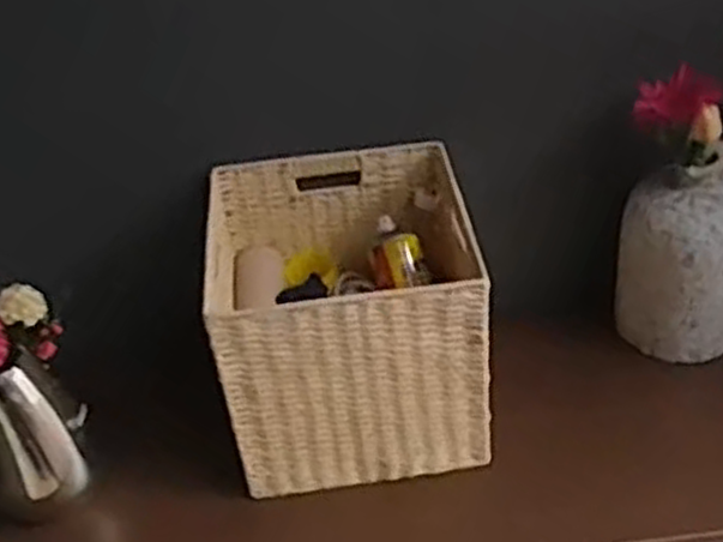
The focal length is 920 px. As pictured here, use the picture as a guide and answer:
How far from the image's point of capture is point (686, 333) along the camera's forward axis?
3.819 feet

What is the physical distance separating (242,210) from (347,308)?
305 mm

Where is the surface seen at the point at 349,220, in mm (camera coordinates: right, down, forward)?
(-16, -66, 1197)

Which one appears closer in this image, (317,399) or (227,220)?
(317,399)

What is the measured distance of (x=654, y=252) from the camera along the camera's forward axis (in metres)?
1.14

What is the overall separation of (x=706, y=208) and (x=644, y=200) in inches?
2.99

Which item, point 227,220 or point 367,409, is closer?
point 367,409

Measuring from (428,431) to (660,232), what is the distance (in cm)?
37.0

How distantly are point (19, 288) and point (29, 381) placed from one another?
0.13 metres

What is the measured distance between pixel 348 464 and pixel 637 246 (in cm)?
45.8

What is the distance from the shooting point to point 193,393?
1212 mm

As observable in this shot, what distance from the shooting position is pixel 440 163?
1.16m

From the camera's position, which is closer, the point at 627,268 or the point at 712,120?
the point at 712,120

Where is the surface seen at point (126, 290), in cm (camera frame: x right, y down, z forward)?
(-27.9, 2.4, 110.2)

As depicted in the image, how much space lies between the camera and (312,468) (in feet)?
3.54

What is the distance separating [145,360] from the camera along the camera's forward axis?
3.807 feet

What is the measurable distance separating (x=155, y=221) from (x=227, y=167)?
0.369 feet

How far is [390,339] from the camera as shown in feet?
3.16

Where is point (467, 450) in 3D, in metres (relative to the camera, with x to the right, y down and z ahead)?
(0.125, 0.213, 1.088)

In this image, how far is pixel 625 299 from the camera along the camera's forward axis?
1.23m

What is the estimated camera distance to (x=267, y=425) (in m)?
1.03
